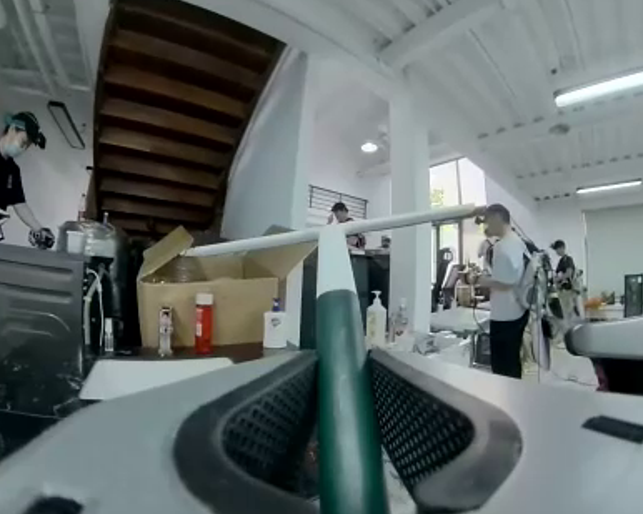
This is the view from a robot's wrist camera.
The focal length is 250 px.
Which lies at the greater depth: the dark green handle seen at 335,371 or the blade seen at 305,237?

Looks like the blade.

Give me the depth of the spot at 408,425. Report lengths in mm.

Roughly 75 mm from the viewpoint.

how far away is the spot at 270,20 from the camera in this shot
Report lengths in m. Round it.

It's roughly 1.16 m from the lens.

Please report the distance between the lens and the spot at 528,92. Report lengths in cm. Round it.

About 172 cm.

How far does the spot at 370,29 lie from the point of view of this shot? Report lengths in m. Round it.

That's 1.44 m.

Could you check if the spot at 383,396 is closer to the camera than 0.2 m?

yep

